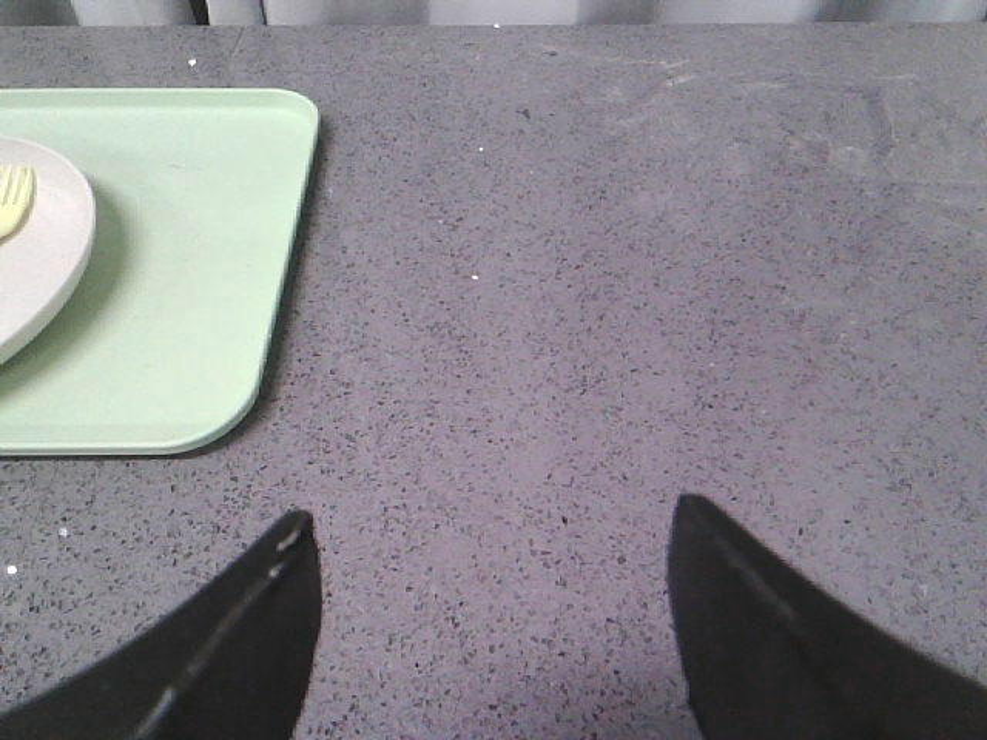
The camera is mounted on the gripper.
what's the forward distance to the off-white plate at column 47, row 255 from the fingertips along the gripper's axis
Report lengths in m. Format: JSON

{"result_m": 0.293}

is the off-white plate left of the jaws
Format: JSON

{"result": true}

